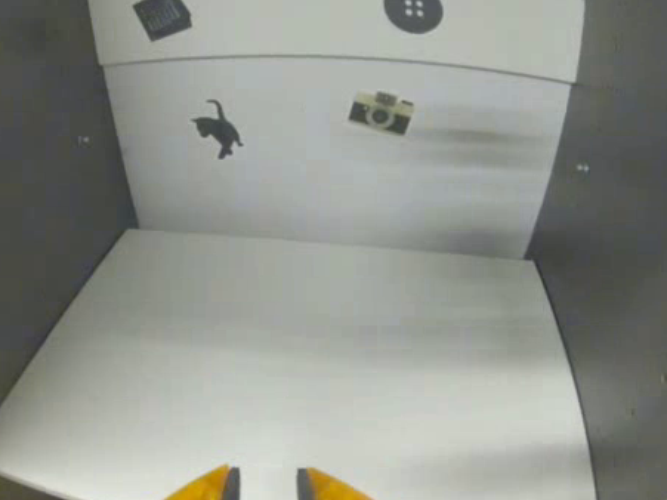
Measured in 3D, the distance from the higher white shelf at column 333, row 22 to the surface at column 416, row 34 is 6 centimetres.
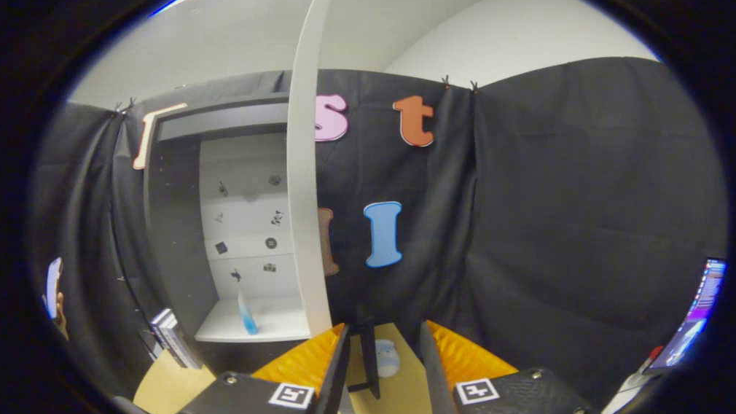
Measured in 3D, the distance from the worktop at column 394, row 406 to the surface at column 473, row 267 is 78 centimetres.
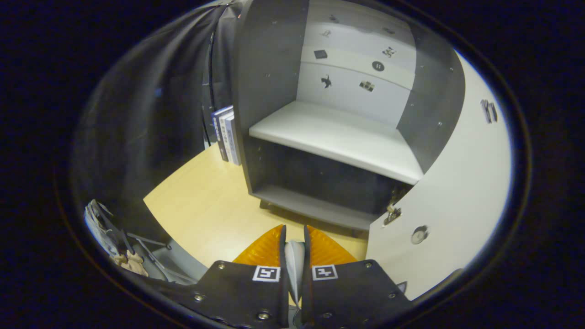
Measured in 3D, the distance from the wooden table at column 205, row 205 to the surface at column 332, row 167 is 46 centimetres.
